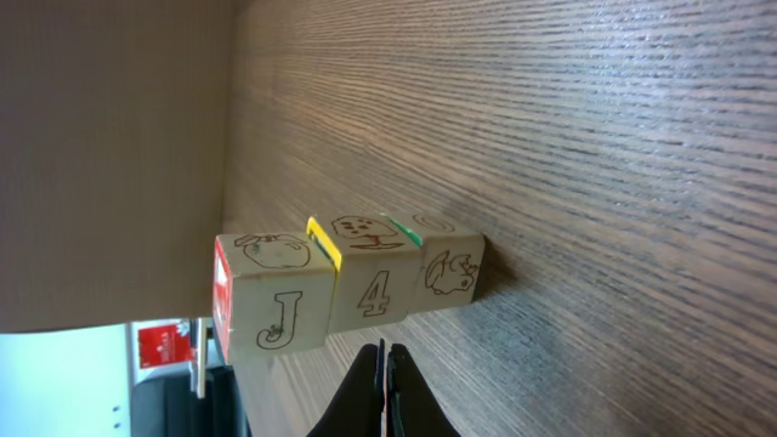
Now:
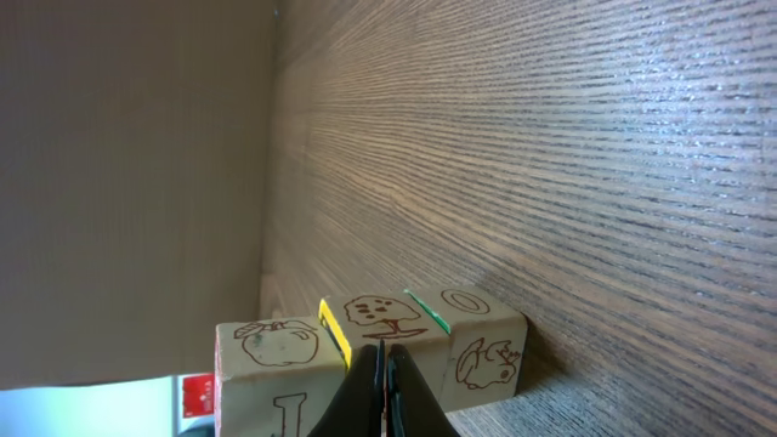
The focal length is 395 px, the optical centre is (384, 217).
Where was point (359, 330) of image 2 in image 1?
[347, 242]
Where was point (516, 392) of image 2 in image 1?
[473, 299]
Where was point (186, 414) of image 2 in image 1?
[143, 365]
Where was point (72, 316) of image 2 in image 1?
[21, 261]
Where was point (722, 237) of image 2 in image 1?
[638, 158]
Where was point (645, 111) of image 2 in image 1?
[591, 56]
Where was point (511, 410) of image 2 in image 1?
[468, 315]
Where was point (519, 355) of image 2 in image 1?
[477, 267]
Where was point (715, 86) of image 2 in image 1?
[644, 37]
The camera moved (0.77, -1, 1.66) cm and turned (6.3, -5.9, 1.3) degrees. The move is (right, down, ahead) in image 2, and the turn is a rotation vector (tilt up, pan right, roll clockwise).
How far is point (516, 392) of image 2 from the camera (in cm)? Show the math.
Same point in image 1: (473, 299)
Lens distortion: small
Without the rotation = (473, 299) rotated by (-6.3, 5.9, -1.3) degrees = (523, 346)
Parallax in y = 346 − 392 = -46 px
Pixels from centre = 346 − 217 = 129 px
Depth = (focal length × move down − pixels from centre × move ahead) / parallax = (395 × (-1) − 129 × 1.66) / (-46) = (-395 − 214.14) / (-46) = -609.14 / (-46) = 13.2 cm
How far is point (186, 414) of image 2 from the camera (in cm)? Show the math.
Same point in image 1: (143, 365)
Lens distortion: small
Without the rotation = (143, 365) rotated by (-6.3, 5.9, -1.3) degrees = (190, 412)
Parallax in x = 190 − 186 = 4 px, too small to triangulate
Depth by eye ≈ 163.9 cm
